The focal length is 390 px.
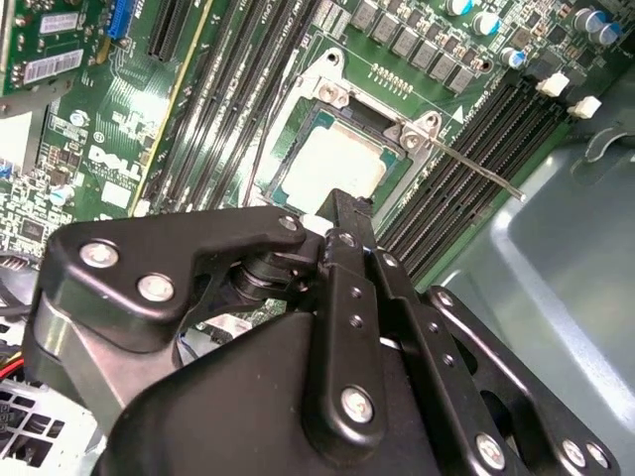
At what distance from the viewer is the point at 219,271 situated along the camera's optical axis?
0.10 meters

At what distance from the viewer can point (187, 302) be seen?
7.1 cm

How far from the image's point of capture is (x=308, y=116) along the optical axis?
0.610 ft

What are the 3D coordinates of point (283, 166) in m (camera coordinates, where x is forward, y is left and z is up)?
(0.198, 0.017, 0.035)

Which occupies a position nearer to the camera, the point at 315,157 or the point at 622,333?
the point at 622,333

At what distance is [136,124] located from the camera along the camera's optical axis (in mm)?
190

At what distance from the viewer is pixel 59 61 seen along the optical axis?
13.4 cm

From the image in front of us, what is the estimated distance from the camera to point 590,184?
0.580ft

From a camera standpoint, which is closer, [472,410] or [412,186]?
[472,410]

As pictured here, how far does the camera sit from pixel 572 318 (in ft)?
0.51

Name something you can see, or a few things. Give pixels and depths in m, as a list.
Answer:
- locking lever [476,169]: 0.196 m

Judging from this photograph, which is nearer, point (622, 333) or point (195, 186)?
point (622, 333)

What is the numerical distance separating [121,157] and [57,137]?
0.03 m

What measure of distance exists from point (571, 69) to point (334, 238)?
140mm

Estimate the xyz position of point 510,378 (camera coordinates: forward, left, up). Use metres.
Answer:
(0.099, -0.049, -0.036)

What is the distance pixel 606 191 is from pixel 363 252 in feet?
0.39

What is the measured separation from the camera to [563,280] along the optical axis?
0.17 m

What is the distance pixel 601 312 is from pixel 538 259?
0.137 feet
